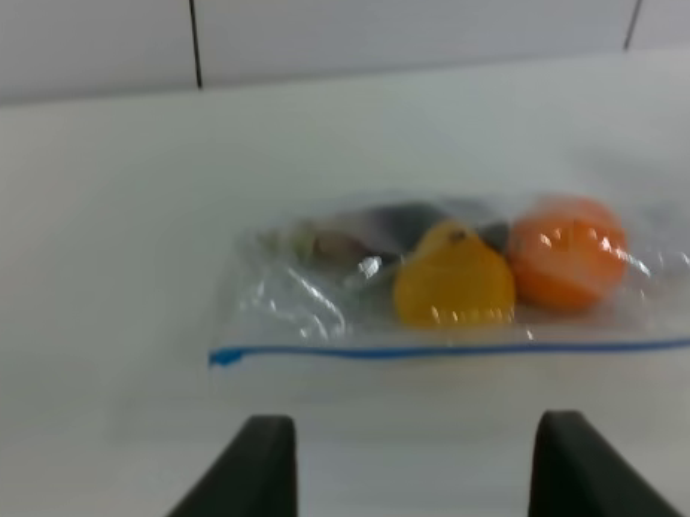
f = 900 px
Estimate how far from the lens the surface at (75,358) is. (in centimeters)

53.4 cm

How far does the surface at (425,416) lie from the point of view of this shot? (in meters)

0.507 m

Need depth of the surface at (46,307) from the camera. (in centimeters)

56.6 cm

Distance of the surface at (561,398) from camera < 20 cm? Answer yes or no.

No

